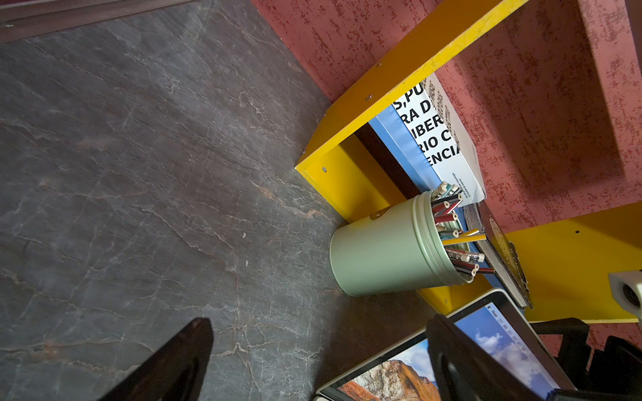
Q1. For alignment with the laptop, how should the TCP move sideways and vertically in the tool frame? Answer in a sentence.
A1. Getting the TCP in line with the laptop takes 0.070 m to the right and 0.140 m down.

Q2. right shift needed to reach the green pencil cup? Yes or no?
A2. yes

